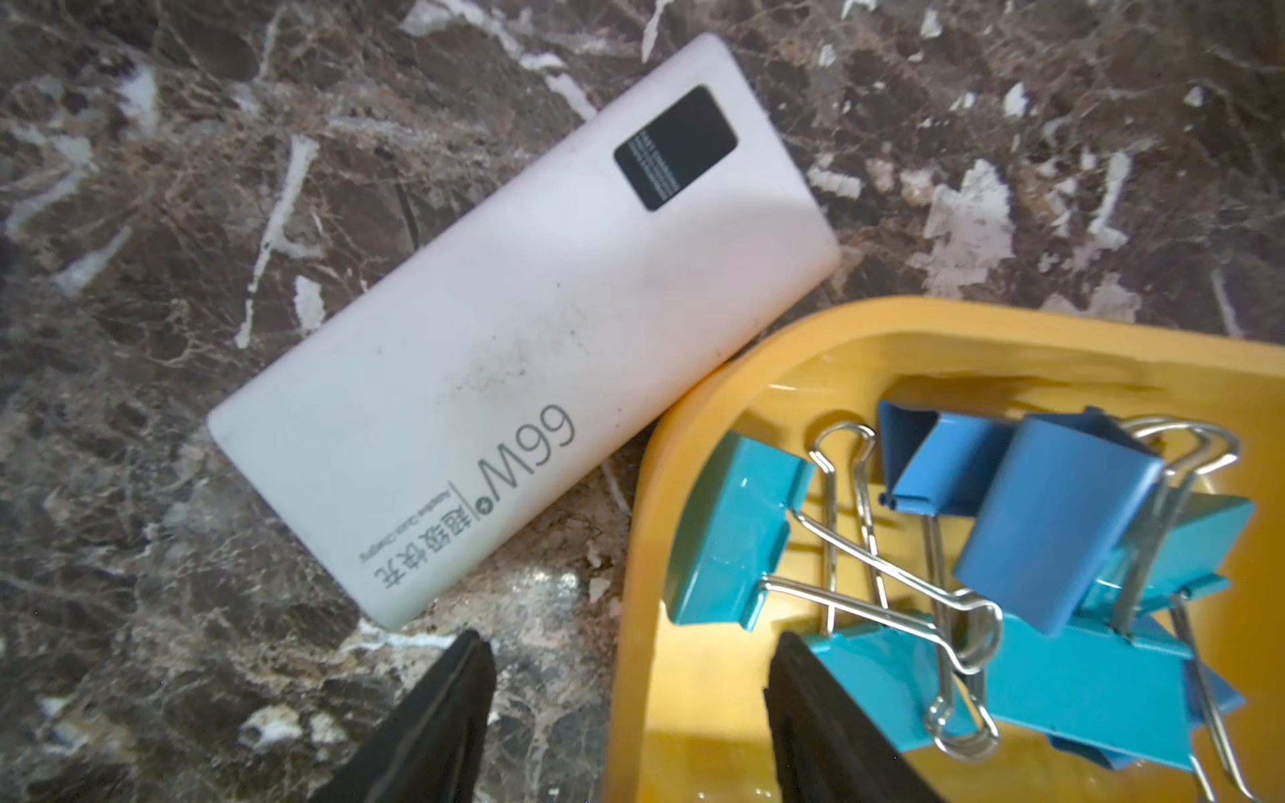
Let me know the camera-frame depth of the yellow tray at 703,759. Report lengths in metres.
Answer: 0.148 m
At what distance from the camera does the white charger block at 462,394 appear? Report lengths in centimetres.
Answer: 10.4 cm
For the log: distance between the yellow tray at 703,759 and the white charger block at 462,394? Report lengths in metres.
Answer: 0.136 m
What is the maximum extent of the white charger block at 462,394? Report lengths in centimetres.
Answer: 14.3 cm
